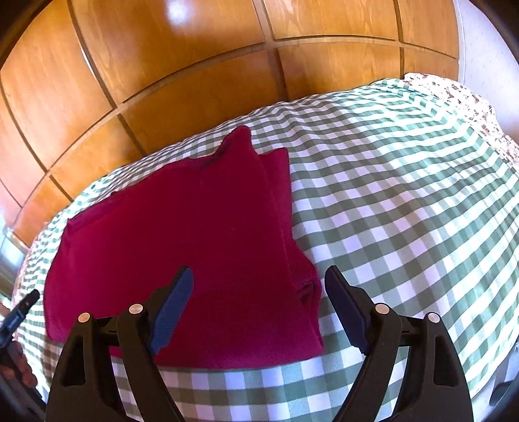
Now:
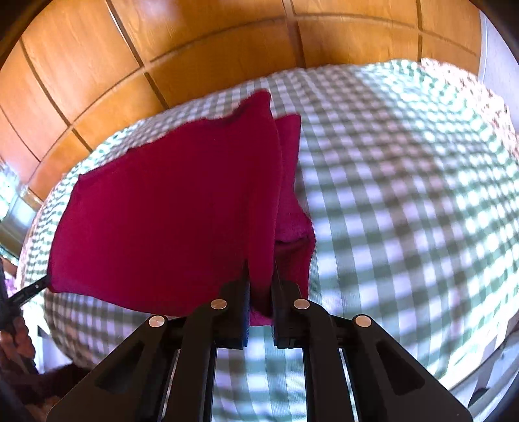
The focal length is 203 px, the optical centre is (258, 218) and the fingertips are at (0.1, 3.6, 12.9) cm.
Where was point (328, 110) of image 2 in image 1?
[317, 143]
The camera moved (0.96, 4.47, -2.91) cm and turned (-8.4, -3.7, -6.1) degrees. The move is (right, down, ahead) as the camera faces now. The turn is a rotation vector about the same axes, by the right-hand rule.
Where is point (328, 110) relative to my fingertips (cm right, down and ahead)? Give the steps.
Match in image 1: (317, 143)
Lens distortion: too large to triangulate
Depth ≈ 25.9 cm
Right of the camera ≈ 10.4 cm
Down from the camera ≈ -16.1 cm
Offset = (right, down, depth) - fingertips = (10.4, -16.1, 25.9) - (0.1, 3.6, 12.9) = (10.3, -19.7, 13.0) cm
If I closed now, would that point be between the fingertips? no
